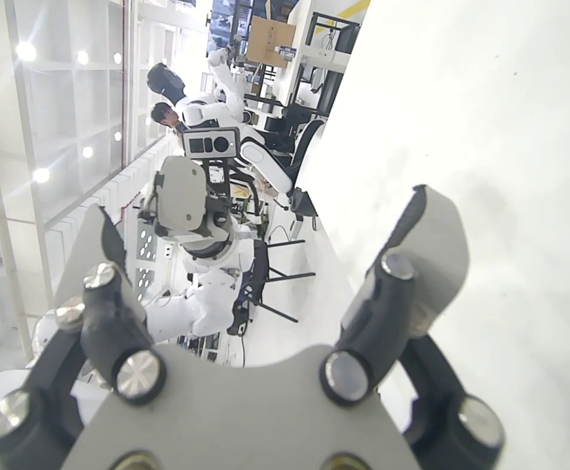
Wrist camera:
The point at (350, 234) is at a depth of 1.4 ft.
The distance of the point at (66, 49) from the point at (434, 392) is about 17.8 ft.
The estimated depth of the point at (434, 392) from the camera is 0.3 ft.
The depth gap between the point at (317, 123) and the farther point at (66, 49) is 5.4 ft.
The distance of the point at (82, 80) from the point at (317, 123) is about 15.0 ft.
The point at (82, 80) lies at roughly 12.3 ft from the camera.
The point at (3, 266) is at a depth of 11.2 ft.
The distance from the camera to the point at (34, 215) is 10.4 ft.
